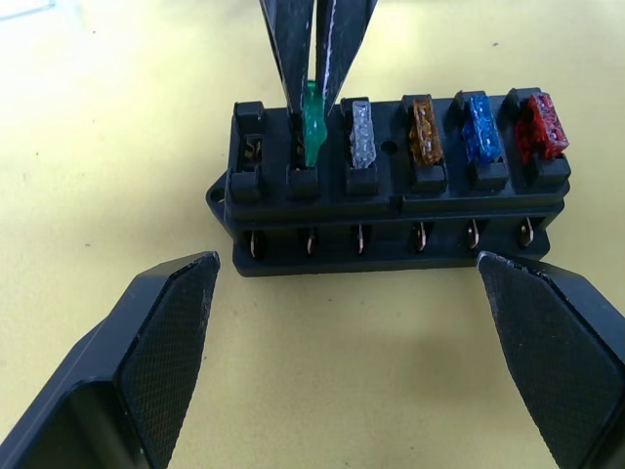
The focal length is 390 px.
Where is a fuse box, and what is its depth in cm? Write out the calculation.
Location: (447, 183)
Edge pixels: (208, 191), (569, 173)
Apparent span = sqrt((569 - 208)**2 + (191 - 173)**2) = 361 px
Real span ~ 10.2 cm
Depth = focal length * real span / apparent span = 390 * 10.2 / 361 = 11.0 cm
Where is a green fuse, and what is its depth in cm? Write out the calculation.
Location: (315, 132)
Edge pixels: (312, 81), (316, 159)
Apparent span = sqrt((316 - 312)**2 + (159 - 81)**2) = 78 px
Real span ~ 1.9 cm
Depth = focal length * real span / apparent span = 390 * 1.9 / 78 = 9.5 cm
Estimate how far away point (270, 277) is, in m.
0.120
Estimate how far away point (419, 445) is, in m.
0.095
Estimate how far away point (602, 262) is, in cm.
11.5
